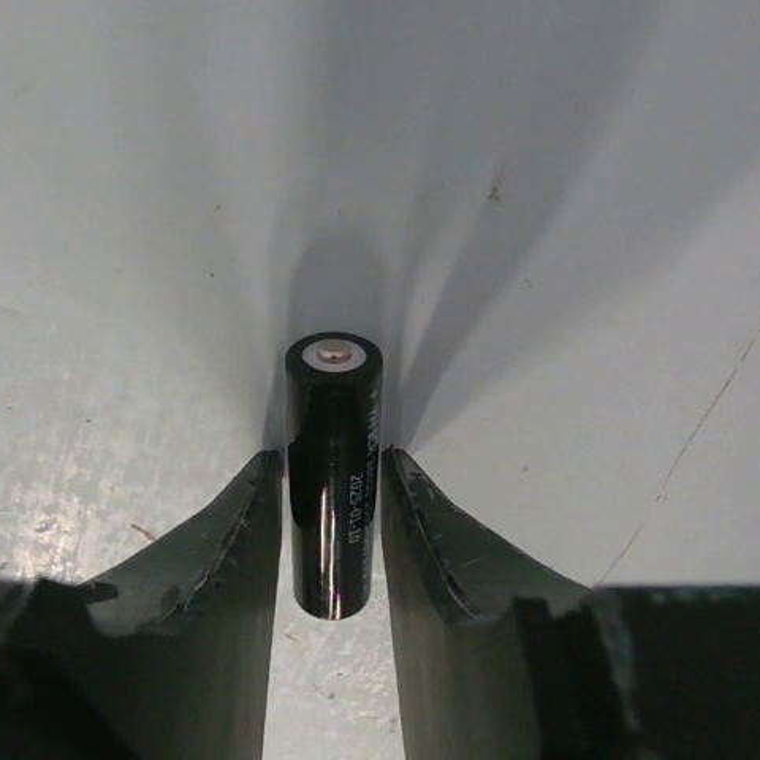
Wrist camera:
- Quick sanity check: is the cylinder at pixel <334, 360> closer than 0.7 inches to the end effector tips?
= no
